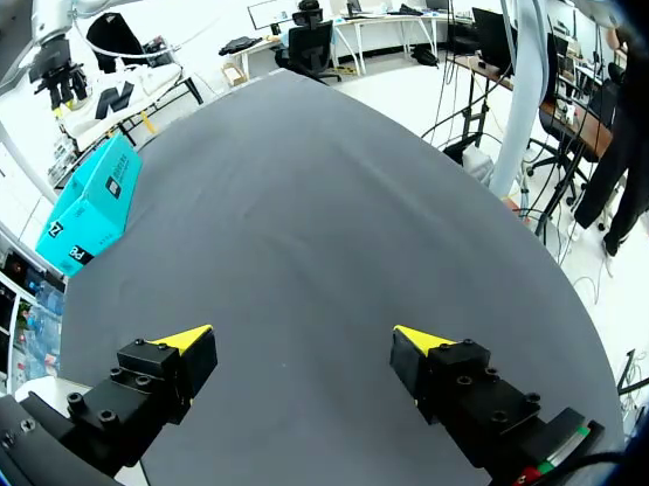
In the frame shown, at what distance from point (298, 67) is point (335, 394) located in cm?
259.9

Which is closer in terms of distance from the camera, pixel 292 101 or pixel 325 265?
pixel 325 265

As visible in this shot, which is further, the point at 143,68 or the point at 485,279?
the point at 143,68

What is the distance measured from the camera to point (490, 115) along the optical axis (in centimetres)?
168.4

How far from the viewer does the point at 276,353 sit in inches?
10.30

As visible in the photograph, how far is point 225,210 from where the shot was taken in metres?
0.41

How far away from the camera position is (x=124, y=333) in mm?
303

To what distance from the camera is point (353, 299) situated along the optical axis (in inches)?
11.16

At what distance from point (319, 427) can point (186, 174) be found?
1.931 ft

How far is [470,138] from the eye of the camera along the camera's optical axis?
82.0 centimetres

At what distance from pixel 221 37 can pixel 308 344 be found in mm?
3336

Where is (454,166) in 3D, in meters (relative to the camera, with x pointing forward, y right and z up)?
(0.373, 0.228, 0.130)

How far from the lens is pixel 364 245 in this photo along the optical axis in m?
0.32

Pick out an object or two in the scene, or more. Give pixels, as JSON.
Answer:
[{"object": "shoebox", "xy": [89, 207]}]

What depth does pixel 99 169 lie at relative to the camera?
0.41 metres

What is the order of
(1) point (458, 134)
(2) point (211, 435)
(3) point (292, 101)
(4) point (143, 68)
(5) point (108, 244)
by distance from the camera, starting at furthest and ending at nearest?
(1) point (458, 134)
(3) point (292, 101)
(5) point (108, 244)
(4) point (143, 68)
(2) point (211, 435)

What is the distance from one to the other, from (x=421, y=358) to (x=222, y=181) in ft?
1.61

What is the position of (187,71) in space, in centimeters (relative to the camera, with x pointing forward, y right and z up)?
(214.0, -163.4, 211.4)
